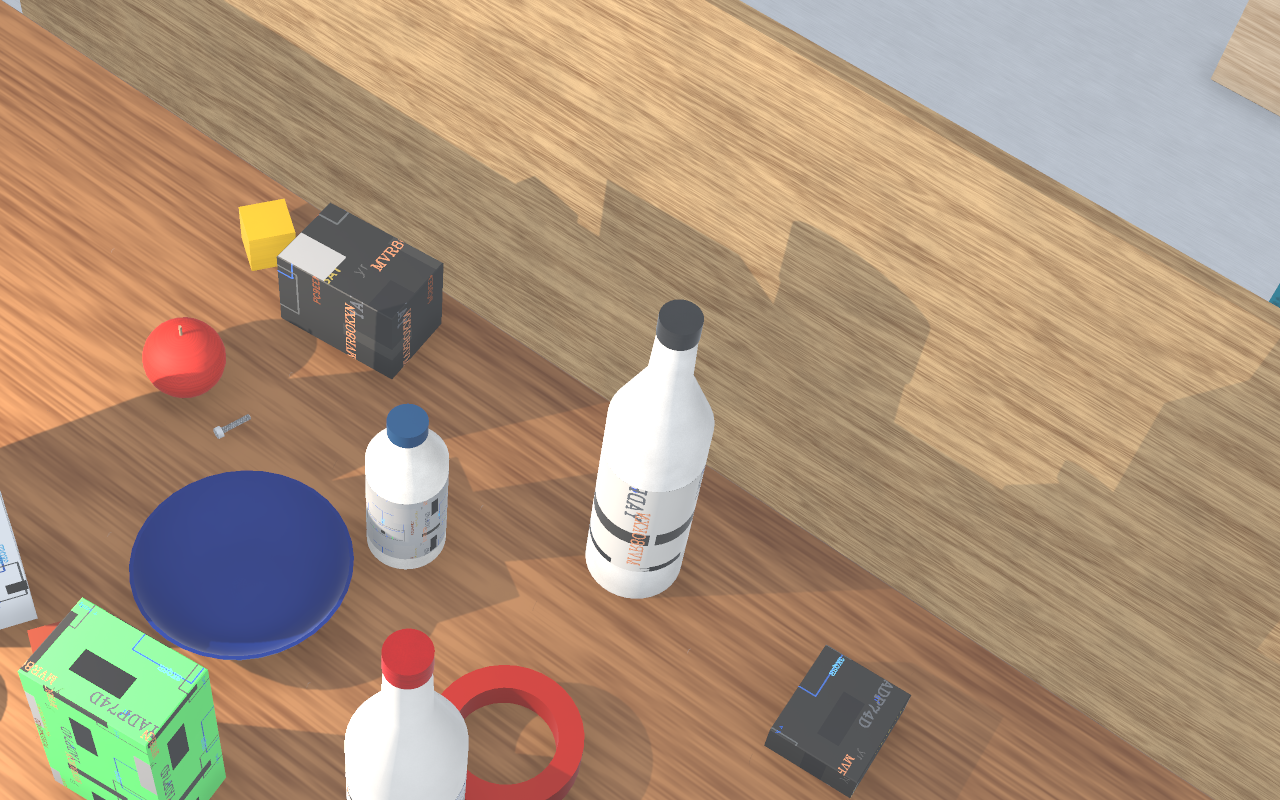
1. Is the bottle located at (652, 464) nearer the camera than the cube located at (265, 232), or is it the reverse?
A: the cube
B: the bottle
B
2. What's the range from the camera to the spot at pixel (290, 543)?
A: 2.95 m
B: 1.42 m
B
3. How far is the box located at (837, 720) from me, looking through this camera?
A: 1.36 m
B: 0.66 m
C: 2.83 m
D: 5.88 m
A
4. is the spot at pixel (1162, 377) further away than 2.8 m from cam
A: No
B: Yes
A
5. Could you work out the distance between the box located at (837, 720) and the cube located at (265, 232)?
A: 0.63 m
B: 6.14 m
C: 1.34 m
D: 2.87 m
A
